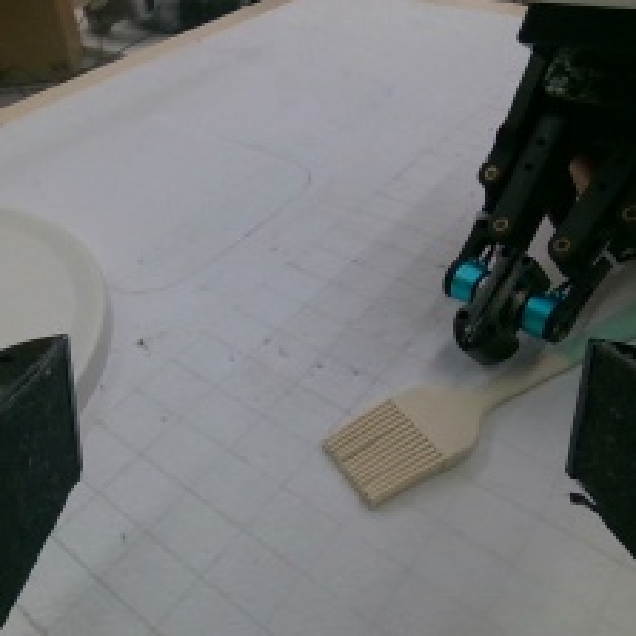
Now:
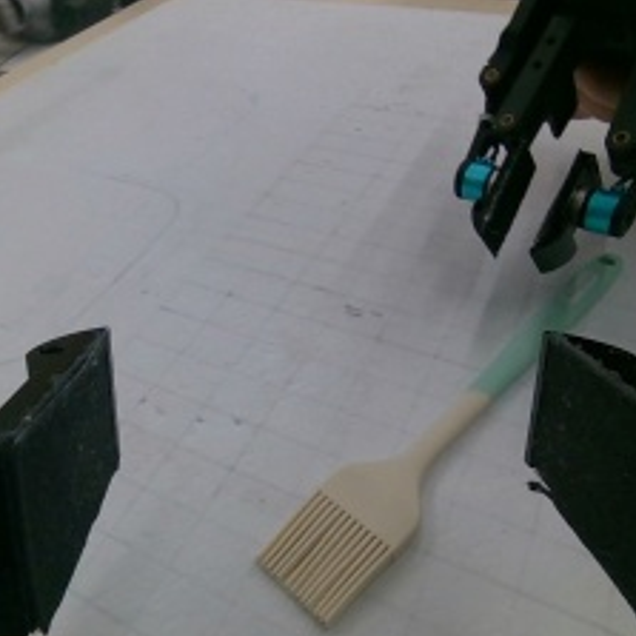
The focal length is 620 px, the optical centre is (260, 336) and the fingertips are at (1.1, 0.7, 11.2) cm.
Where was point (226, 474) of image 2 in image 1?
[342, 416]
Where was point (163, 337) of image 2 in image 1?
[290, 290]
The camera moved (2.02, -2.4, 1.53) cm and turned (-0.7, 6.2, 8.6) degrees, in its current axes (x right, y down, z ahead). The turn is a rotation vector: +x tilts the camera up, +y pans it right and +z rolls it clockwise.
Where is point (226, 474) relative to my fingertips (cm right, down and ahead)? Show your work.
Match in image 1: (342, 416)
Lens distortion: small
With the camera's turn undone = (342, 416) rotated by (0.7, -6.2, -8.6) degrees = (285, 400)
Parallax in y = 400 - 474 = -74 px
Pixels from centre = 400 - 336 = 64 px
Depth = (focal length · move down - pixels from centre · move ahead) / parallax = (620 · (-2.4) - 64 · 1.53) / (-74) = (-1488 - 97.92) / (-74) = -1585.92 / (-74) = 21.4 cm
Right of the camera = (x - centre x) · depth / focal length = (226 - 260) · 21.4 / 620 = -1.2 cm
Down from the camera = (y - centre y) · depth / focal length = (474 - 336) · 21.4 / 620 = 4.8 cm
Offset = (right, down, depth) - fingertips = (-1.2, 4.8, 21.4) - (1.1, 0.7, 11.2) = (-2.3, 4.1, 10.2) cm
Between the fingers? no
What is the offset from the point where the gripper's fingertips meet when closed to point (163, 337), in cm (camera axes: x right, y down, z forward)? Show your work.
Match in image 1: (290, 290)
Lens distortion: small
With the camera's turn undone = (290, 290) rotated by (0.7, -6.2, -8.6) degrees = (215, 283)
Parallax in y = 283 - 337 = -54 px
Pixels from centre = 283 - 336 = -53 px
Depth = (focal length · move down - pixels from centre · move ahead) / parallax = (620 · (-2.4) - (-53) · 1.53) / (-54) = (-1488 - (-81.09)) / (-54) = -1406.91 / (-54) = 26.1 cm
Right of the camera = (x - centre x) · depth / focal length = (163 - 260) · 26.1 / 620 = -4.1 cm
Down from the camera = (y - centre y) · depth / focal length = (337 - 336) · 26.1 / 620 = 0.0 cm
Offset = (right, down, depth) - fingertips = (-4.1, 0.0, 26.1) - (1.1, 0.7, 11.2) = (-5.2, -0.7, 14.9) cm
Between the fingers? no
